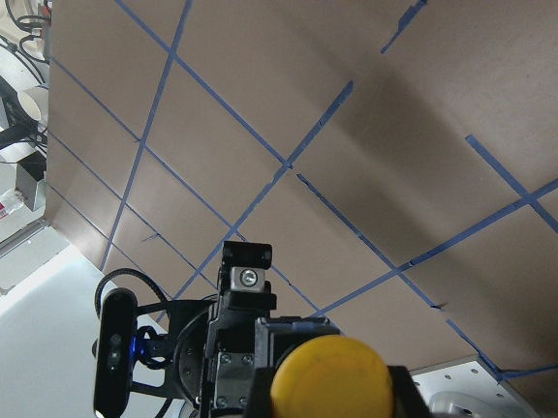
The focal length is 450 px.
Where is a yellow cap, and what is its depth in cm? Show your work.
Position in the image: (331, 397)
Endpoints: (272, 404), (392, 396)
Apparent size = √((392 − 272)² + (404 − 396)²) = 120 px
Real size ≈ 3.6 cm
Distance = focal length × real size ÷ apparent size = 450 × 3.6 ÷ 120 = 13.5 cm
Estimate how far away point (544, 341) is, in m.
0.635
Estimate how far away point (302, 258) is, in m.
0.822
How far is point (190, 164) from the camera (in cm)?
82.7
